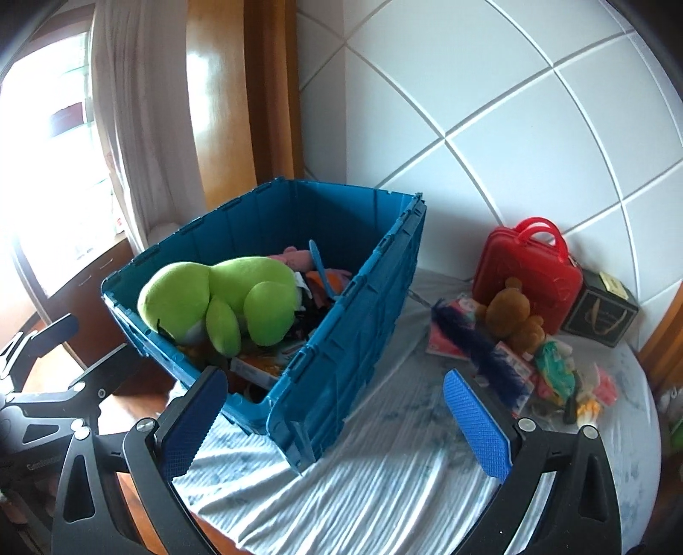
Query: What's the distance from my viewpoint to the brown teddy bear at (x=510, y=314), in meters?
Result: That's 0.485 meters.
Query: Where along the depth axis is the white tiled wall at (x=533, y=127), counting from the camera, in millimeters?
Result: About 444 millimeters.
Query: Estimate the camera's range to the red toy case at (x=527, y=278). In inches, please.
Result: 21.0 inches or so.
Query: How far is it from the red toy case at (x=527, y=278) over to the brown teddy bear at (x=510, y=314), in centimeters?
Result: Straight line: 13.6 centimeters.
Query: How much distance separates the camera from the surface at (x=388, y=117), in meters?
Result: Maybe 0.617 meters.
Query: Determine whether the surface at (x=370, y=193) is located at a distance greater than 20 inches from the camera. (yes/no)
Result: Yes
